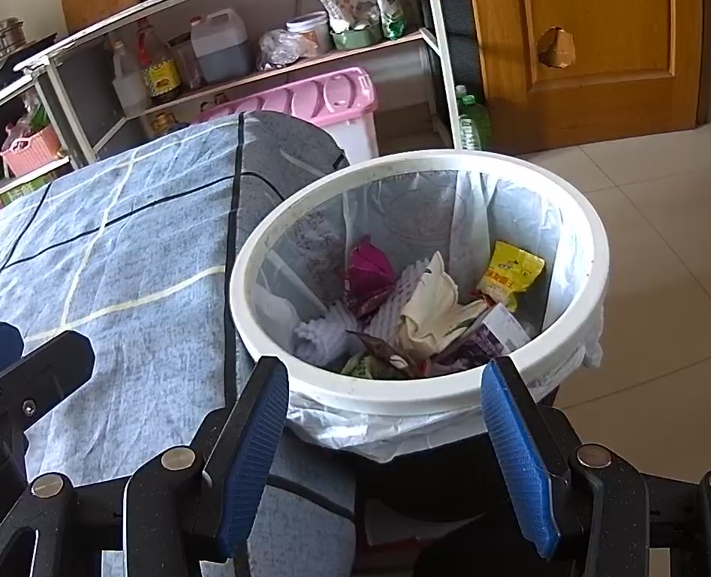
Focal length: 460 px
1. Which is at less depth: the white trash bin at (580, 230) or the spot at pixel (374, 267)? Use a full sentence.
Depth-wise, of the white trash bin at (580, 230) and the spot at pixel (374, 267), the nearer is the white trash bin at (580, 230).
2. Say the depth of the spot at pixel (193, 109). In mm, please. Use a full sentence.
The camera is separated from the spot at pixel (193, 109) by 1373 millimetres.
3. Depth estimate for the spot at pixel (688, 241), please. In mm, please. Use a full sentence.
Relative to the camera, the spot at pixel (688, 241) sits at a depth of 879 millimetres.
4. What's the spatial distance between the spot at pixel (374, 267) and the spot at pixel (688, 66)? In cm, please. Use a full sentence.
The real-world distance between the spot at pixel (374, 267) and the spot at pixel (688, 66) is approximately 140.6 centimetres.
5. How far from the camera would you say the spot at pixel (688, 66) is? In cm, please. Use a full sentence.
The z-distance from the camera to the spot at pixel (688, 66) is 105.0 centimetres.
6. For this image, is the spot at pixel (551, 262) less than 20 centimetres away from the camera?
no
